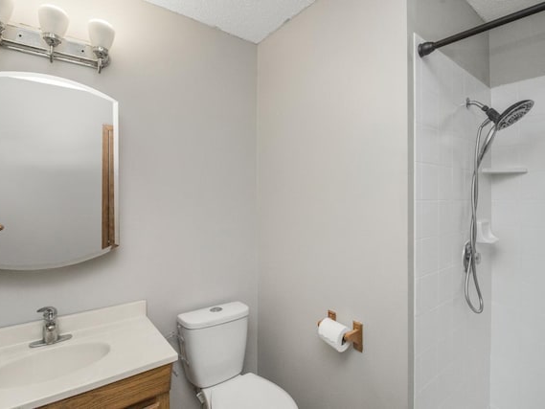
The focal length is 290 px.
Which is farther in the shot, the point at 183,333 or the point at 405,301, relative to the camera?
the point at 183,333

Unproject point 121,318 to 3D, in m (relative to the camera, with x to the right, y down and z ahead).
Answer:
(-0.75, 0.56, 1.45)

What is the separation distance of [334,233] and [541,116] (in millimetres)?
1288

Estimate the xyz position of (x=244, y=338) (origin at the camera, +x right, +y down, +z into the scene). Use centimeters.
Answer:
(-16, 76, 166)

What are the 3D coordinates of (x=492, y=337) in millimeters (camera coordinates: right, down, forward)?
(1313, 794, 1719)

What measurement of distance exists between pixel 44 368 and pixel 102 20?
4.92ft

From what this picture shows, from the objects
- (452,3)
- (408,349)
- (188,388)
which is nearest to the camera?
(408,349)

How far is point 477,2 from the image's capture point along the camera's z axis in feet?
4.79

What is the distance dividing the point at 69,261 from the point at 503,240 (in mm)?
2286

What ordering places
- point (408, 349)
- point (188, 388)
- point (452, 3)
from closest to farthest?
point (408, 349) → point (452, 3) → point (188, 388)

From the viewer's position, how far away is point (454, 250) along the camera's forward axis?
141 cm

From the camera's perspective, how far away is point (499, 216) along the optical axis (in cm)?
170

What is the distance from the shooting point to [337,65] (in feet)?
4.60

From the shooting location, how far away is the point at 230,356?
1.60m

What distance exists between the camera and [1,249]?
1.19 m

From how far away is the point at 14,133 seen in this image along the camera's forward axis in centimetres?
122

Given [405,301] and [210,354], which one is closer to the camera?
[405,301]

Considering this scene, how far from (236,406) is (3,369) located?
0.94 m

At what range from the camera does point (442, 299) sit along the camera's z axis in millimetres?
1323

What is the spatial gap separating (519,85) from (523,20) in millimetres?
350

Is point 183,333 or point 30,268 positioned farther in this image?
point 183,333

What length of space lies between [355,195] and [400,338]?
61cm

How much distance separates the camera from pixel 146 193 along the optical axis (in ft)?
5.05
